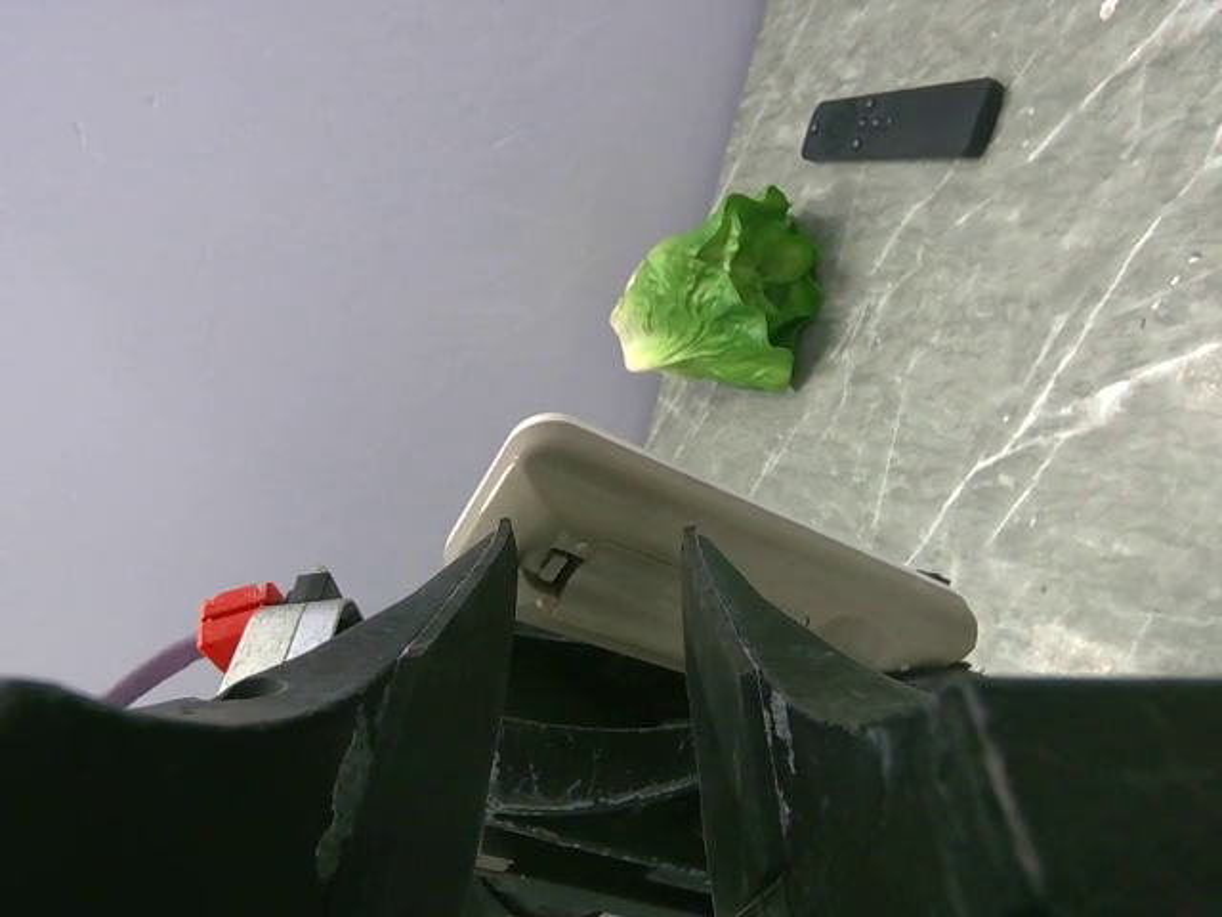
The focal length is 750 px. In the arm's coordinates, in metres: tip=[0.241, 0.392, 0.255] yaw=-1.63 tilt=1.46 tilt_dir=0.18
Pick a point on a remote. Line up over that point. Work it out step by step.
Remote: at (930, 123)
Where the gripper would land: (637, 553)
Error right in the picture ≈ -0.062 m (as if seen from straight overhead; perspective puts the point's pixel right of the landing spot)
Error up in the picture ≈ 0.289 m
Picture right, in the arm's axes = (cos(yaw), sin(yaw)) = (cos(-1.63), sin(-1.63)) = (-0.059, -0.998)
Picture up, in the arm's axes = (-sin(yaw), cos(yaw)) = (0.998, -0.059)
Move = error right × picture right + error up × picture up = -0.062 × (-0.059, -0.998) + 0.289 × (0.998, -0.059) = (0.292, 0.045) m
New position = tip + move = (0.241, 0.392) + (0.292, 0.045) = (0.533, 0.437) m
Length of the move = √(0.292² + 0.045²) = 0.295 m
Already lined up (within 0.02 m)? 0.295 ≥ 0.02, so no
